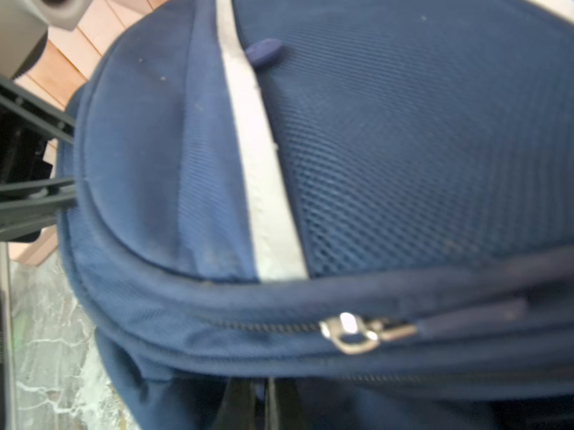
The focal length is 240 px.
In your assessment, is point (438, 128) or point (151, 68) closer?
point (438, 128)

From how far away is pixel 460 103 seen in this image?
76 millimetres

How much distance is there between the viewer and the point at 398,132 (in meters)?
0.071

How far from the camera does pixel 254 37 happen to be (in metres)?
0.107

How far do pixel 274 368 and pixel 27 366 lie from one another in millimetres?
341

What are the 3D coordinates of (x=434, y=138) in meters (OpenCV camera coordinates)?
(0.039, -0.020, 0.070)

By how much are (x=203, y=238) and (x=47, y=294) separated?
1.170 ft

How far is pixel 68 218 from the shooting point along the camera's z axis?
0.086 metres

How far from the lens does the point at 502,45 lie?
8.6 cm

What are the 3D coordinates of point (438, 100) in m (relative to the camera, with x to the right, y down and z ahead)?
(0.044, -0.032, 0.077)

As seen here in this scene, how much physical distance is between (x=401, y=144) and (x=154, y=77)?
9.3 centimetres

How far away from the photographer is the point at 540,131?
0.071 metres

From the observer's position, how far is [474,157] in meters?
0.067

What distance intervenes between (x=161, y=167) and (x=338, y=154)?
0.052 m

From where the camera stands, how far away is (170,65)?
0.098 meters

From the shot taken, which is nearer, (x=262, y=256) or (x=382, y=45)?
(x=262, y=256)

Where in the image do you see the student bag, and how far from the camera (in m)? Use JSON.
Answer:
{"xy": [414, 149], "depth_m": 0.069}
